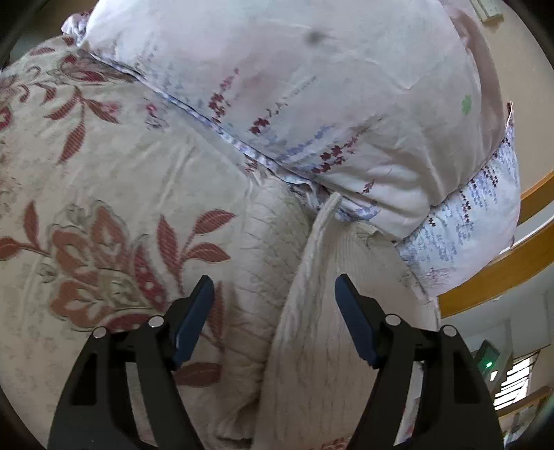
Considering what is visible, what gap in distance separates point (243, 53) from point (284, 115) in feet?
0.184

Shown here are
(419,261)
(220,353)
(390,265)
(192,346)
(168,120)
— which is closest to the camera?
(192,346)

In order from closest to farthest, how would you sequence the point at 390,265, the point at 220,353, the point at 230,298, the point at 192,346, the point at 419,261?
the point at 192,346 < the point at 220,353 < the point at 230,298 < the point at 390,265 < the point at 419,261

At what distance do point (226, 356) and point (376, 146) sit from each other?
0.191 m

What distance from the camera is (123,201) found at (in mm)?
102

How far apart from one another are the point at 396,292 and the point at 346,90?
1.024ft

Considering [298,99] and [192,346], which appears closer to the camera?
[192,346]

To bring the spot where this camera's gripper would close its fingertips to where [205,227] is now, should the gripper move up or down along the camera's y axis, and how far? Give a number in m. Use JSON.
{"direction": "up", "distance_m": 0.034}

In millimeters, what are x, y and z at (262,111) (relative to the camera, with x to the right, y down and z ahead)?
(-10, -84, 141)

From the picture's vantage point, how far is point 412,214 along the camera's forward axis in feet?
0.773

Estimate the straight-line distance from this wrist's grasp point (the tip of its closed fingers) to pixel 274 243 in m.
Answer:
0.033

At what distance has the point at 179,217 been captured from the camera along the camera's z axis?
4.93 inches

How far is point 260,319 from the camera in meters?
0.121

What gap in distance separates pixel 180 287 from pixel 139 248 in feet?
0.106

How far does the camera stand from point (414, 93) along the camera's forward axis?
4.43 inches

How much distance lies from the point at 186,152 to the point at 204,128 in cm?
3.9

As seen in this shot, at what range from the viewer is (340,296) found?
10.7cm

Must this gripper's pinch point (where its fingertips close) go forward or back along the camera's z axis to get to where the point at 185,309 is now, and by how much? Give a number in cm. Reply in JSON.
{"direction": "back", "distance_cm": 5.0}

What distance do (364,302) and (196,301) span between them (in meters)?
0.076

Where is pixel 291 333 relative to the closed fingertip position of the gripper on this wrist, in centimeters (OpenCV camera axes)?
(1.1, 3.9, 0.1)

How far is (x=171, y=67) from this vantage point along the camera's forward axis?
0.359 feet

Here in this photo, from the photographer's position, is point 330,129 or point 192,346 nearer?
point 192,346

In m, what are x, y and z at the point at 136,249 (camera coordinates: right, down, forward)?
(-0.076, 0.013, 0.099)

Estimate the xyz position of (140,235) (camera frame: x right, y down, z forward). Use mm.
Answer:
(-77, 5, 103)

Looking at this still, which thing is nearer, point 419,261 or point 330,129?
point 330,129

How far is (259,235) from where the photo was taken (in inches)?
5.82

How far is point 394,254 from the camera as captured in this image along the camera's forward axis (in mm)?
302
